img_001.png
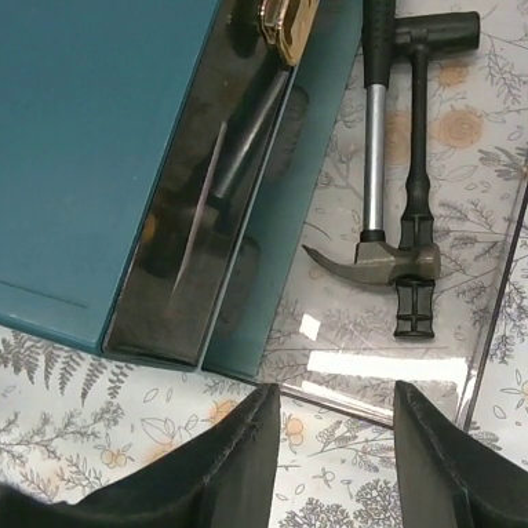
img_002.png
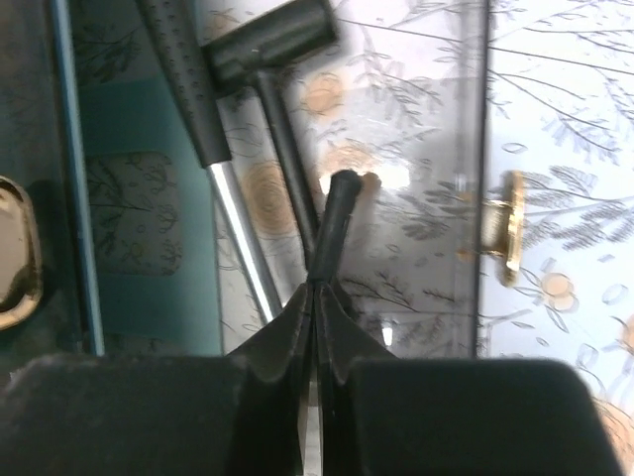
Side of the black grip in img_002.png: left.
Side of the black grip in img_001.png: right.
